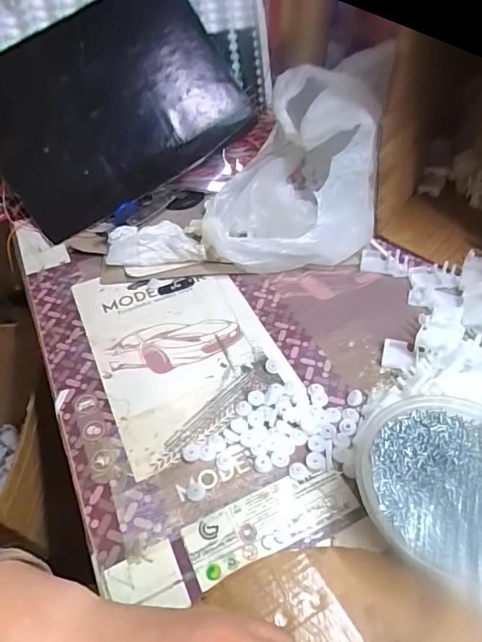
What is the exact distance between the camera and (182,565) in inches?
10.84

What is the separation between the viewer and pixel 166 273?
0.44 metres

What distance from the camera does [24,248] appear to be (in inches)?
18.62

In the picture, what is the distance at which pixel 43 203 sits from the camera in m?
0.55

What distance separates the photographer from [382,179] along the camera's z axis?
17.45 inches

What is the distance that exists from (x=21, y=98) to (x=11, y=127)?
3.3 centimetres

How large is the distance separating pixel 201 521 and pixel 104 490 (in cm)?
7.2

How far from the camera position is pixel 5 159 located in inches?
19.96

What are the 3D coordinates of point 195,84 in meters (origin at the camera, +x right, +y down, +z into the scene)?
(-0.051, -0.265, 0.501)

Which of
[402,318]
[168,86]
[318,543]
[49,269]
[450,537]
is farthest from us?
[168,86]

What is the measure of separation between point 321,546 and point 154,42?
0.49m

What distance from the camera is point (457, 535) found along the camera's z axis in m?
0.25

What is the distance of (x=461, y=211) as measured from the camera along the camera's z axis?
0.49 m

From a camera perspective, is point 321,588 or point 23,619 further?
point 321,588

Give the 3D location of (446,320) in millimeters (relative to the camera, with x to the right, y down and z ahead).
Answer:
(169, 0, 370)

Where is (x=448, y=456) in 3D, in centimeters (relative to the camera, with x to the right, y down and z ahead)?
(12.7, 8.3, 27.5)

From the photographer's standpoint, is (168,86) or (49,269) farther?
(168,86)

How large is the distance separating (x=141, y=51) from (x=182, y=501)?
47.2 centimetres

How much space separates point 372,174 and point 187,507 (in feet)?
1.07

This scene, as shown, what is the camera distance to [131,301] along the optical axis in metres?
0.42

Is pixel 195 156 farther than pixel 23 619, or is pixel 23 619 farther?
pixel 195 156

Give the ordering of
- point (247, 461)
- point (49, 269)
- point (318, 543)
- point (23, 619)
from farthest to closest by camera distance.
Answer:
point (49, 269), point (247, 461), point (318, 543), point (23, 619)

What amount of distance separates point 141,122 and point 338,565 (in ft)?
1.52
